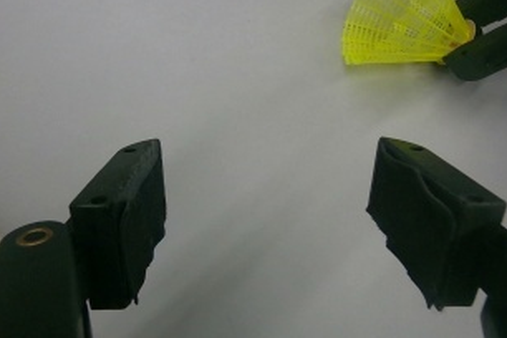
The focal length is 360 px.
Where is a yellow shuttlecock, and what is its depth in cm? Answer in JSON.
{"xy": [405, 25], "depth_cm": 19.0}
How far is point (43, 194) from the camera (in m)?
0.159
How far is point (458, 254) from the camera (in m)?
0.075
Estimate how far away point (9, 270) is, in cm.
6.4
